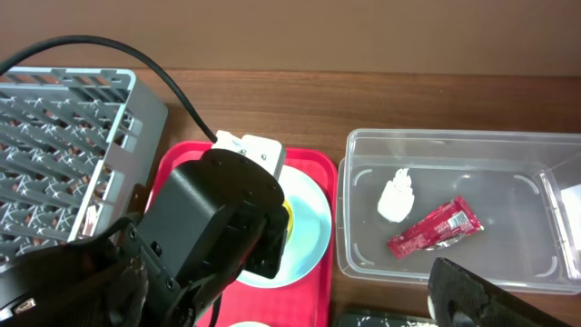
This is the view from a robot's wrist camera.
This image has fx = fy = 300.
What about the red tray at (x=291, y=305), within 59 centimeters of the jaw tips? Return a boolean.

true

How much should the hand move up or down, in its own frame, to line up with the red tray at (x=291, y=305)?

down 27.9 centimeters

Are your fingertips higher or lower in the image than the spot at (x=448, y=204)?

lower

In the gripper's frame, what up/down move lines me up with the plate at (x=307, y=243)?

down 21.9 centimeters

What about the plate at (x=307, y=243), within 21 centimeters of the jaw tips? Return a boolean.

false

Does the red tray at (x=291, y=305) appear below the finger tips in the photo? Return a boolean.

true

